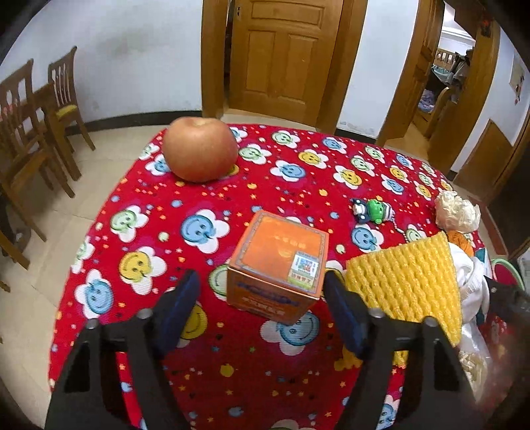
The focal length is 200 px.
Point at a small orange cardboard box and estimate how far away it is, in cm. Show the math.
Pixel: (278, 265)
Opposite edges: (232, 252), (323, 283)
Apparent span = sqrt((323 - 232)^2 + (283 - 252)^2) = 96 px
True span: about 4.4 cm
Distance = focal length * true span / apparent span = 200 * 4.4 / 96 = 9.2 cm
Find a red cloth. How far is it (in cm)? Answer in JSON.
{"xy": [265, 185], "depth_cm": 20.0}
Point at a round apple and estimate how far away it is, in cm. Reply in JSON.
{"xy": [199, 152], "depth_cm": 16.8}
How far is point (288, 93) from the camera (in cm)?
136.8
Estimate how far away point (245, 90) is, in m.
1.447
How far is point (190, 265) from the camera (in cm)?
13.9
